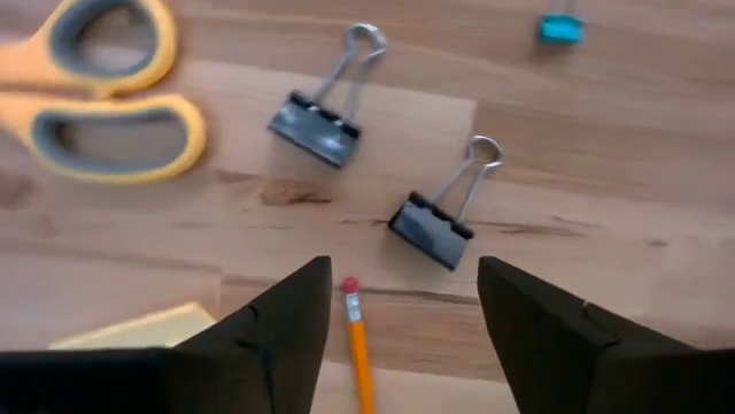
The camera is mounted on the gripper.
is the camera less than 10cm away from point (51, 131)
Reply YES or NO. NO
At what distance from the camera does point (230, 90) appear? Tell me briefly. Depth: 15cm.
The point at (561, 28) and the orange pencil at (357, 334): which of them is farther from the lens? Tell me briefly. The orange pencil is further away.
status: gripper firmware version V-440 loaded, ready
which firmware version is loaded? the gripper is running firmware version V-440.
How far into the scene is point (495, 275), counting from the camera? Tell me briefly. Point (495, 275) sits about 9cm away.
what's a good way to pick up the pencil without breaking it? grip it gently around the middle
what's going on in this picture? a gripper is over a wooden surface with binder clips, a pencil, scissors and a pale yellow thing that's partly hidden.
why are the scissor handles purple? they're not purple, they're yellow-orange with grey on the inside.
